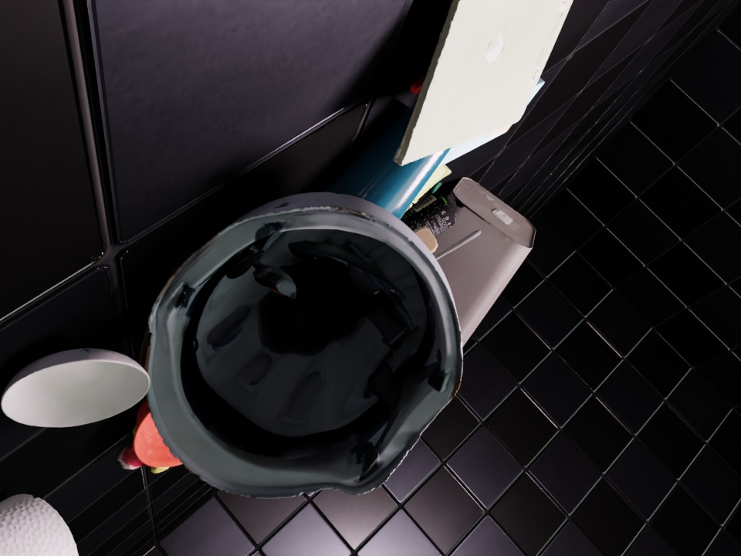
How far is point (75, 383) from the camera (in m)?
0.519
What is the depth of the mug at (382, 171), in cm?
66.9
